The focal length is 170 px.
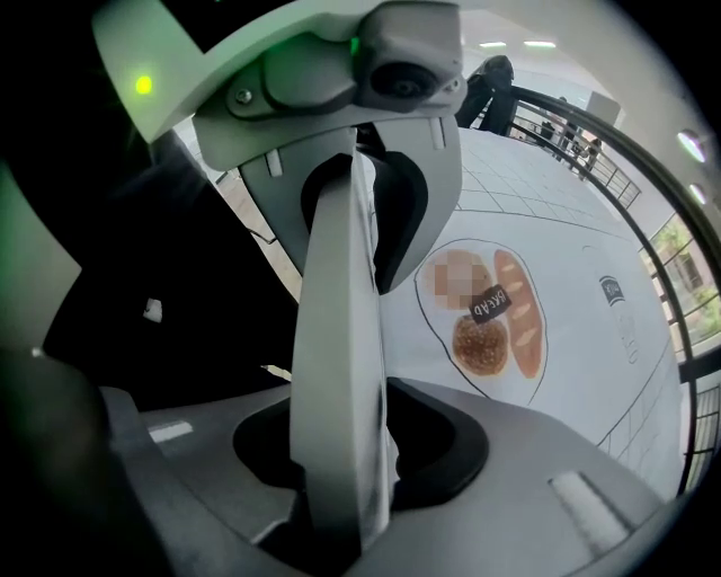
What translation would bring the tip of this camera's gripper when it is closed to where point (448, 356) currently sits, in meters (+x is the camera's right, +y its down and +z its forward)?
(0.072, -0.005, 0.007)

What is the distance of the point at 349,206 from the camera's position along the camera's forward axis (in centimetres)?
8.2

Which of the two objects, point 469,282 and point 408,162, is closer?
point 408,162

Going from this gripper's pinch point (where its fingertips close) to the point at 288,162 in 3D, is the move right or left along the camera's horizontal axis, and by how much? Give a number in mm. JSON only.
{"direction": "left", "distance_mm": 22}

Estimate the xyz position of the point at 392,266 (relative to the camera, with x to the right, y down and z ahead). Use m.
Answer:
(0.020, -0.016, 0.103)

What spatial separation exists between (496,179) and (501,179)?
0.051 ft

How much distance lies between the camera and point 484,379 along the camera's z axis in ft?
0.33

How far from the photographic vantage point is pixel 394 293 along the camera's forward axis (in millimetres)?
143

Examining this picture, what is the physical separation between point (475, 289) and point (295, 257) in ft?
0.48

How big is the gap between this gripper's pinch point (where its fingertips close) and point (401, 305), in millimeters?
66

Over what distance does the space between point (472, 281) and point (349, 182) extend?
0.429 ft

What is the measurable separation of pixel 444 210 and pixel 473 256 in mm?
100

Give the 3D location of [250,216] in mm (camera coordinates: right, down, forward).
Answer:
(-1145, -788, 1503)

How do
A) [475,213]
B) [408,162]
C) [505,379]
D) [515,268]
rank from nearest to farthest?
[408,162]
[505,379]
[515,268]
[475,213]

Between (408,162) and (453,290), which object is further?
(453,290)

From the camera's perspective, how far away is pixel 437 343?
0.12 m

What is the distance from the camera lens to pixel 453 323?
124mm

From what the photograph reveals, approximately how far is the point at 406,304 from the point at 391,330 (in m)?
0.03

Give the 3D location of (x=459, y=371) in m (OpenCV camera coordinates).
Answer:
(0.072, 0.057, 0.107)

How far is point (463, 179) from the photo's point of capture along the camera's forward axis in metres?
0.22

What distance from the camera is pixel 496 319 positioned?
0.12 meters

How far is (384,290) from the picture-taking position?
0.391 feet

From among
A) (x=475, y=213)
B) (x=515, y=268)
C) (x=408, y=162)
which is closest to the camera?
(x=408, y=162)

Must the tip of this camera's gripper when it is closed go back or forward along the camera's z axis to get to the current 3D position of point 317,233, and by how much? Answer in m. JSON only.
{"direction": "back", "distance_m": 0.030}

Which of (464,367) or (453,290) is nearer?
(464,367)

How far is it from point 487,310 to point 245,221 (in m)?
2.02

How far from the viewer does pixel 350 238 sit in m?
0.07
